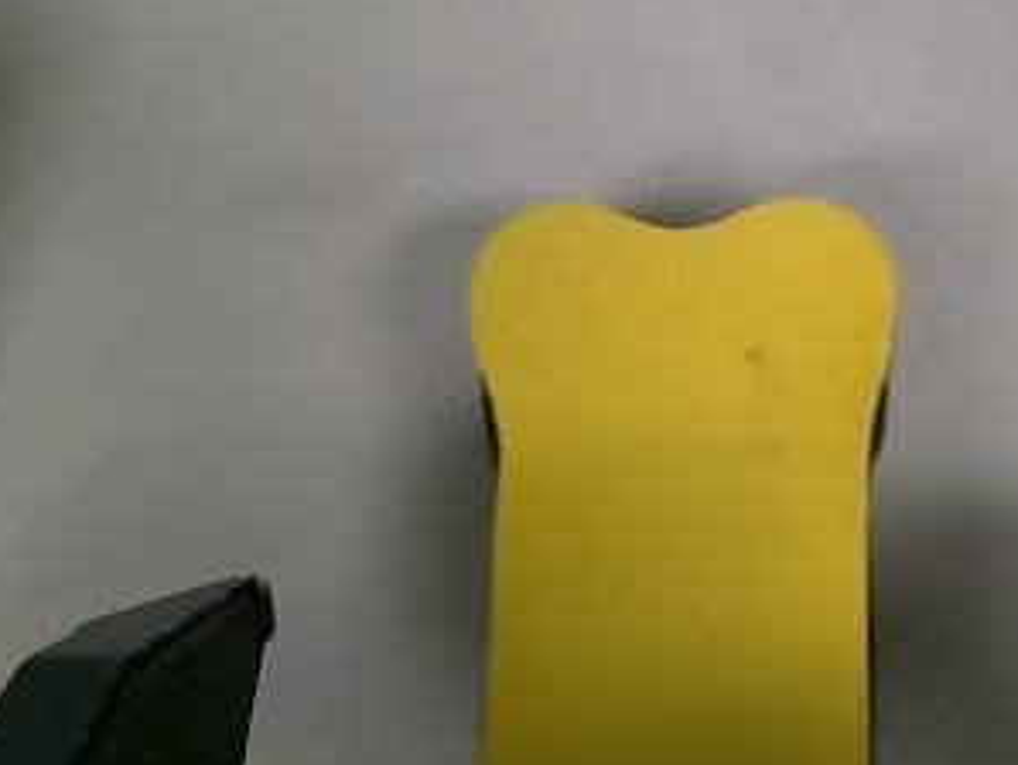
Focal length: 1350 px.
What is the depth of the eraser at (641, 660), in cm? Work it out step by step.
Actual span: about 2.9 cm
Opposite edges: (489, 663), (868, 658)
Span in pixels = sqrt((868 - 489)^2 + (663 - 658)^2) = 379 px
Depth = focal length * actual span / span in pixels = 1350 * 2.9 / 379 = 10.3 cm
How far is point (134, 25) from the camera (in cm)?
12.8
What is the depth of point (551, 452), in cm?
10.6
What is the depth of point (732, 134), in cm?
12.3
